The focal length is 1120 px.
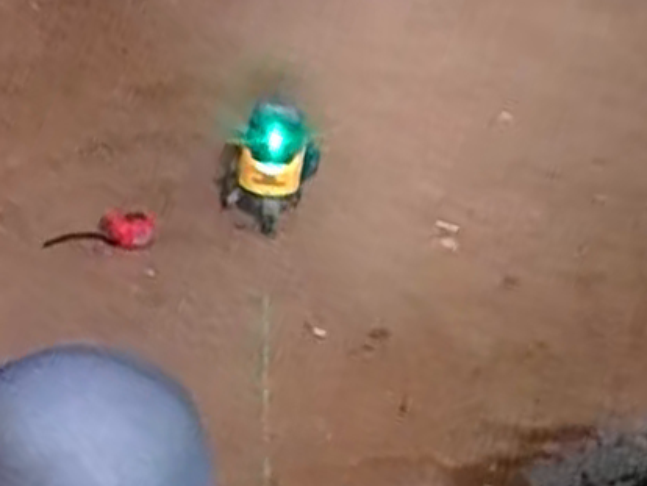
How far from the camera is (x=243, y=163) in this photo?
159.1cm

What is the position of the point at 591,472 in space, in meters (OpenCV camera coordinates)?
(0.261, 0.225, 1.108)

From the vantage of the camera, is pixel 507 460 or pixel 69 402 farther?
pixel 507 460

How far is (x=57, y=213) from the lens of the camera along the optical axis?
60.95 inches

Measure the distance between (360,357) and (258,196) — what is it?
30.2 centimetres

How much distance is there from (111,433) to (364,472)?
769 millimetres

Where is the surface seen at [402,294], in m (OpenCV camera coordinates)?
(0.102, 0.068, 1.472)

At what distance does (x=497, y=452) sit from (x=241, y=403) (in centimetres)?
29.1

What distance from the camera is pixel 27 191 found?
5.305 ft

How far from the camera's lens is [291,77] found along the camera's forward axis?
2.17 m

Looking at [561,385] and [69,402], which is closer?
[69,402]

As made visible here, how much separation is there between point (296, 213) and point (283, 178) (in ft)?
0.17

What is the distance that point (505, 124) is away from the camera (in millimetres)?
1821

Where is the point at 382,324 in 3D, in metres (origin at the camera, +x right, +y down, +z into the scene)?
(0.073, 0.103, 1.423)

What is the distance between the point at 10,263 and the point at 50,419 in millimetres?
1046

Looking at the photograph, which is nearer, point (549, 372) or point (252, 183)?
point (549, 372)

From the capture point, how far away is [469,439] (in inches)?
50.08

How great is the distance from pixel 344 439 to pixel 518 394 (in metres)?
0.22

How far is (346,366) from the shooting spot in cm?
136.5

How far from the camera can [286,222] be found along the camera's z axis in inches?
59.87

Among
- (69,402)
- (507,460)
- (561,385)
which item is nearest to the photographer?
(69,402)

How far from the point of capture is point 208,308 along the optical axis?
1.46 m

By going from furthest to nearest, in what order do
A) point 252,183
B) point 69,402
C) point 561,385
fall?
point 252,183 → point 561,385 → point 69,402
